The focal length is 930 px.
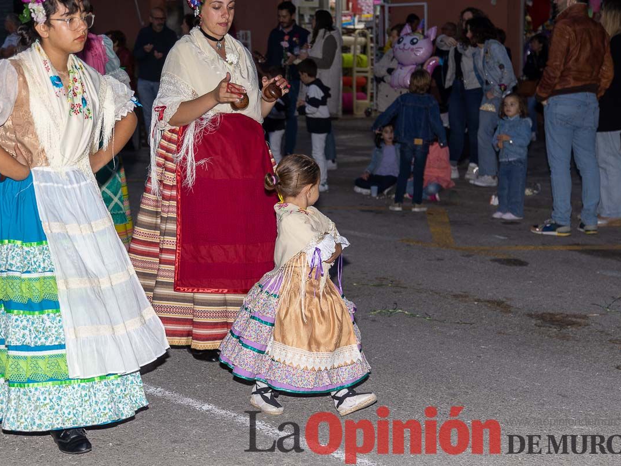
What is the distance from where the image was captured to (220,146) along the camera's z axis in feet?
16.8

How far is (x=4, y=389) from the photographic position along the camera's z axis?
415 centimetres

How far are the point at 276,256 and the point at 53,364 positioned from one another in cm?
127

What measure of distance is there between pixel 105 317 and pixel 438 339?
8.11 feet

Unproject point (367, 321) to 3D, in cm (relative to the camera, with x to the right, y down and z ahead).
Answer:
(38, 60, 624)

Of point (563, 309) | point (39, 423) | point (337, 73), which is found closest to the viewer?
point (39, 423)

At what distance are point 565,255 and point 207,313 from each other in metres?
4.04

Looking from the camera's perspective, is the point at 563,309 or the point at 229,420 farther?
the point at 563,309

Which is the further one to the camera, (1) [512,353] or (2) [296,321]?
(1) [512,353]

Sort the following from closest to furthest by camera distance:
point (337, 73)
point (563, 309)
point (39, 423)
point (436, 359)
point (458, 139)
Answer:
point (39, 423) → point (436, 359) → point (563, 309) → point (458, 139) → point (337, 73)

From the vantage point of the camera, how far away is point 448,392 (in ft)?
16.2

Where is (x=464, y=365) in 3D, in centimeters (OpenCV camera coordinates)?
(89, 77, 537)

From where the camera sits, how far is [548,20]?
16.7 m

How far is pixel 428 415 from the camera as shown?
462 cm

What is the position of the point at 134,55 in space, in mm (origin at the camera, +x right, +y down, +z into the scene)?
(-2630, -2660, 13886)

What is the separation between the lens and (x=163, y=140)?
5246 millimetres

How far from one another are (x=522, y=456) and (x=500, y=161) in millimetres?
5875

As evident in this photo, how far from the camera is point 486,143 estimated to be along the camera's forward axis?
1157 centimetres

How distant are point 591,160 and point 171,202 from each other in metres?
4.88

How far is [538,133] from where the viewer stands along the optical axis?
1628 cm

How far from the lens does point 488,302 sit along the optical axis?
6.69 meters

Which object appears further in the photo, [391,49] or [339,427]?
[391,49]

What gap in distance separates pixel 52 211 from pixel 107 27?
1913 cm
